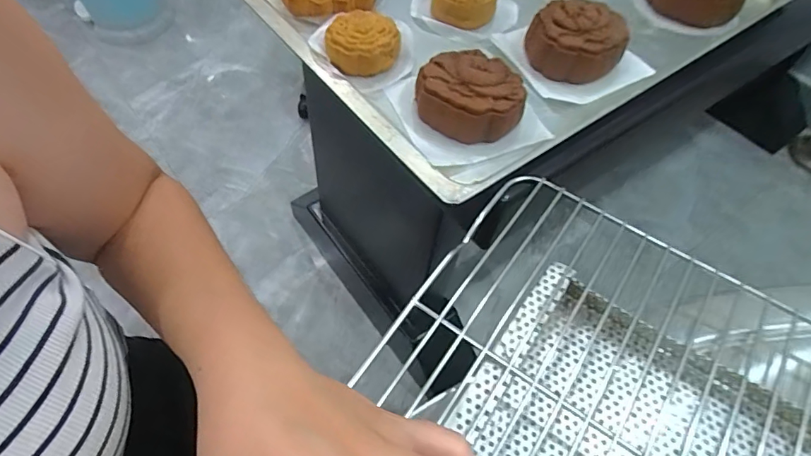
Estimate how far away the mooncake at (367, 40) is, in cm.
38.8
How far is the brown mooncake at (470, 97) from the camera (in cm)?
35.2
